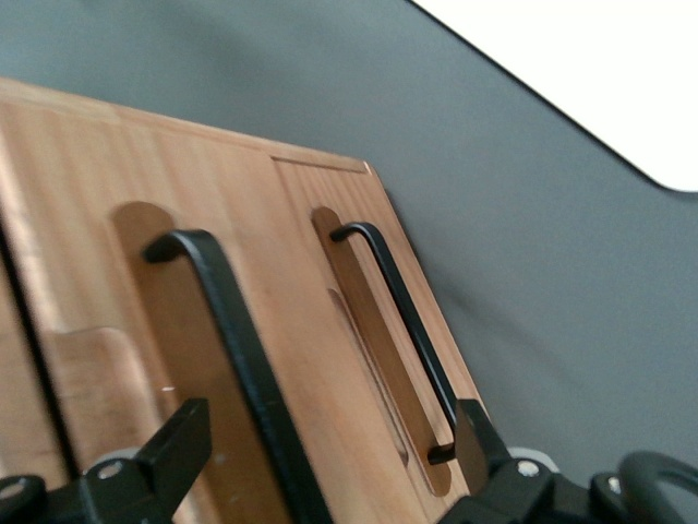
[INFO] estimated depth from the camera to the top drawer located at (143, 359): 15.8 cm
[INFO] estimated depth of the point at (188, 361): 15.6 cm
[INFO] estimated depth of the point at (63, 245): 15.2 cm
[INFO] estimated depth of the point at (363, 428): 23.3 cm
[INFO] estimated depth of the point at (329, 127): 43.9 cm
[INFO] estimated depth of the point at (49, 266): 14.5 cm
